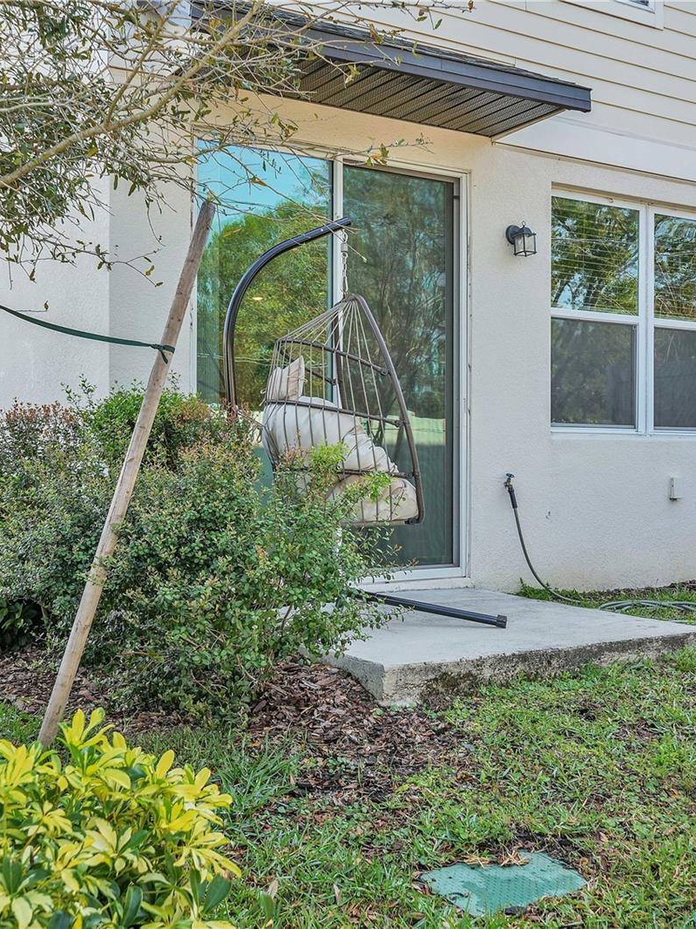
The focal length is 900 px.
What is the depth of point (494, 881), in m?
2.186
